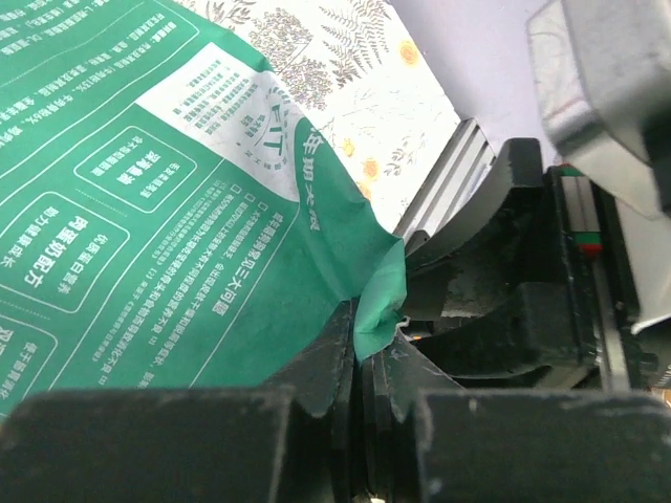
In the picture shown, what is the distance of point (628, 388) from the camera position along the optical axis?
10.2cm

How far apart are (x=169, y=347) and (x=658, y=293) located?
13.2cm

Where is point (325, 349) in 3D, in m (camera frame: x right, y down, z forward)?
(-0.002, 0.022, 0.100)

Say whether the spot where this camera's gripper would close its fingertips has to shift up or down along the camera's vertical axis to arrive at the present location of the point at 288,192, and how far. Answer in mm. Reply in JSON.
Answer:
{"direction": "up", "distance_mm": 41}

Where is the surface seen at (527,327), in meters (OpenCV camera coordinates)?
(0.048, 0.019, 0.108)

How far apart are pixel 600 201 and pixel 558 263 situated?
0.023m

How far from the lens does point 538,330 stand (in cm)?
10.6

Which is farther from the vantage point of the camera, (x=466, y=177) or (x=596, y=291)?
(x=466, y=177)

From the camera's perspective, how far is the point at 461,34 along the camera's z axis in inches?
22.40

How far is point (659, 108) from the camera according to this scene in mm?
65

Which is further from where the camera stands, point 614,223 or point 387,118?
point 387,118

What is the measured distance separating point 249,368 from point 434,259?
0.077 metres

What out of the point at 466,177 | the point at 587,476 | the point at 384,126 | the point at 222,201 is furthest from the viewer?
the point at 466,177

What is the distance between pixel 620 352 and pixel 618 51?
7.2cm

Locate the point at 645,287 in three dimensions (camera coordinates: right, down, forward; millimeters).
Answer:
(74, 9, 102)

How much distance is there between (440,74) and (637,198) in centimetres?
60.7

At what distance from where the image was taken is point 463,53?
1.928 feet

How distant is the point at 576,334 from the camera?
4.11 inches

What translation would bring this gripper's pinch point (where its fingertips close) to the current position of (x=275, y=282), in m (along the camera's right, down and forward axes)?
(-0.030, -0.010, 0.001)

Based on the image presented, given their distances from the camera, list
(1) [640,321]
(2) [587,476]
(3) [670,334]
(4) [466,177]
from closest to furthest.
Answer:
(2) [587,476], (1) [640,321], (3) [670,334], (4) [466,177]

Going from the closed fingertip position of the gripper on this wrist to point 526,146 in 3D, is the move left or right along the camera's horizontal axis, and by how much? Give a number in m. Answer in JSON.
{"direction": "right", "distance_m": 0.049}

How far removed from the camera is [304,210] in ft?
0.508

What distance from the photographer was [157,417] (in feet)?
0.110

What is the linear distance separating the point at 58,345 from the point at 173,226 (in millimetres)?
47

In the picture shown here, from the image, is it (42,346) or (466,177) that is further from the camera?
(466,177)

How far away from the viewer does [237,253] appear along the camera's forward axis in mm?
152

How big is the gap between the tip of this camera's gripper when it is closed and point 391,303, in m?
0.037
